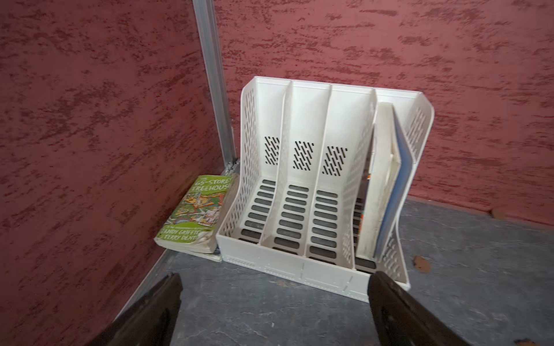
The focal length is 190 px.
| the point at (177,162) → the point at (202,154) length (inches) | 3.9 |
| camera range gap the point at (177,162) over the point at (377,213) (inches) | 5.1 |
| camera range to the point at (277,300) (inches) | 14.1 |
